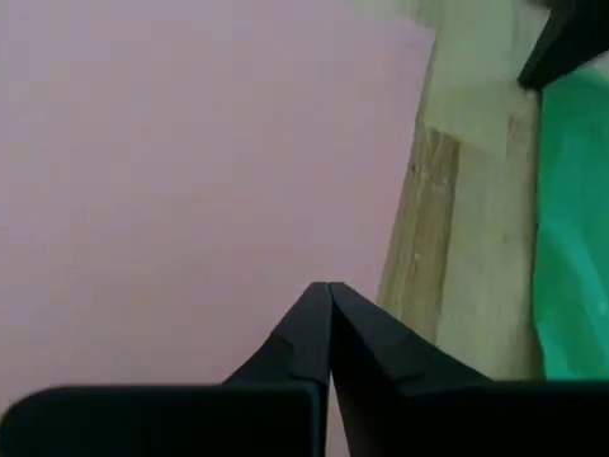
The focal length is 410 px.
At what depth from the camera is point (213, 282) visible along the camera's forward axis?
138mm

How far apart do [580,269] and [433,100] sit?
101 millimetres

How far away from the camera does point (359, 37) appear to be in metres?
0.210

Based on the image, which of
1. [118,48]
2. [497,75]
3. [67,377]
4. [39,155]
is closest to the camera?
[67,377]

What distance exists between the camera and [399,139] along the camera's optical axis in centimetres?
18.6

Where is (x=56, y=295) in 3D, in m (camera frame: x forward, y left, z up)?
(0.124, 0.077, -0.021)

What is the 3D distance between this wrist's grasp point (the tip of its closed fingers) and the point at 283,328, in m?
0.034

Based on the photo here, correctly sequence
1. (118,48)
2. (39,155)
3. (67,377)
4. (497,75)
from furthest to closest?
1. (497,75)
2. (118,48)
3. (39,155)
4. (67,377)

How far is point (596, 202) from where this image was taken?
197 mm

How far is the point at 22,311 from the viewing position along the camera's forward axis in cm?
12.0

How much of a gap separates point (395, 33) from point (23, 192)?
0.188 m

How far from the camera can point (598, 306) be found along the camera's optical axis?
17.0 centimetres

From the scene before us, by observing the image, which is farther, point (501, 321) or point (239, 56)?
point (239, 56)

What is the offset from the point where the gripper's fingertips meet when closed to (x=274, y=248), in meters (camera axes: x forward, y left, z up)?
(0.039, 0.019, 0.013)

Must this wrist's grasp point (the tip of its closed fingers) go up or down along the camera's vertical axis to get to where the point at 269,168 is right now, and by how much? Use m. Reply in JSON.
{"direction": "up", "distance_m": 0.044}

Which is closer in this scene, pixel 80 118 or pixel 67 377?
pixel 67 377

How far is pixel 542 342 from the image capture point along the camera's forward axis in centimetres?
15.7

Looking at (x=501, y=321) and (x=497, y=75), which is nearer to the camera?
(x=501, y=321)

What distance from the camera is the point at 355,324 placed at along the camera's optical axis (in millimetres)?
80

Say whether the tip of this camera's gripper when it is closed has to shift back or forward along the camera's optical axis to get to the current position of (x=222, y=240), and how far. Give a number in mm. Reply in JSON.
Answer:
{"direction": "forward", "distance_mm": 35}

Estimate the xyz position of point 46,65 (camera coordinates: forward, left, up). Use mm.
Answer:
(159, 102, 64)

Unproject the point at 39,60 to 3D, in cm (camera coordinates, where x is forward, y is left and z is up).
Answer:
(16.0, 10.5, 6.7)

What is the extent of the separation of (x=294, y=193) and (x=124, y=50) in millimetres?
95

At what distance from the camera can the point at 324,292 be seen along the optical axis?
0.324 feet

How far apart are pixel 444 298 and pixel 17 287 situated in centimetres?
14.5

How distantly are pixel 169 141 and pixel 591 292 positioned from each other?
18.3cm

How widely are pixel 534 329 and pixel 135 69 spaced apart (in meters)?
0.191
